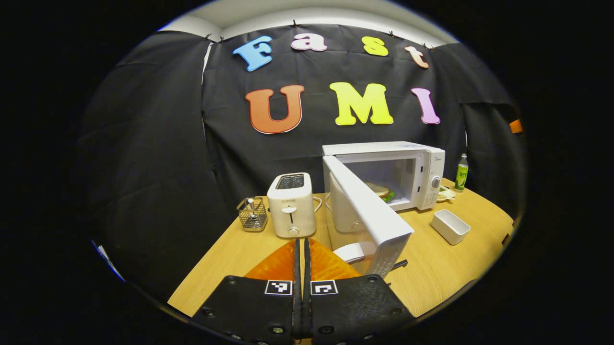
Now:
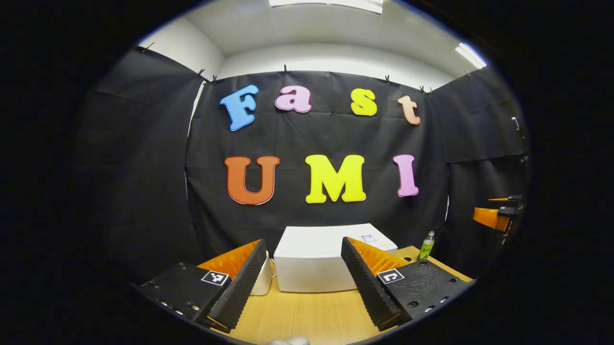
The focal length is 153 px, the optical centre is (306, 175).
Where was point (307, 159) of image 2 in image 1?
[331, 86]
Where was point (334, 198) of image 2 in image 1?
[363, 120]
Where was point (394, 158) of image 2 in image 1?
[412, 89]
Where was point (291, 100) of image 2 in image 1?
[307, 43]
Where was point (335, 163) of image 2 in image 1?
[359, 89]
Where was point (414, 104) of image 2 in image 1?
[420, 53]
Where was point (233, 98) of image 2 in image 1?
[246, 47]
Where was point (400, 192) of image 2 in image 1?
[424, 119]
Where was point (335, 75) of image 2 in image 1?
[344, 27]
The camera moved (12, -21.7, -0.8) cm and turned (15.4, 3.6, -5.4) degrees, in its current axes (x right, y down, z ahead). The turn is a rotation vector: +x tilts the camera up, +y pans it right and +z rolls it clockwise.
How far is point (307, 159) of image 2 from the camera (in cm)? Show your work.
In image 1: (331, 86)
Lens distortion: too large to triangulate
Estimated depth ≈ 80.8 cm
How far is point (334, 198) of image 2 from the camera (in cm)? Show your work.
In image 1: (363, 120)
Lens distortion: too large to triangulate
Estimated depth ≈ 80.7 cm
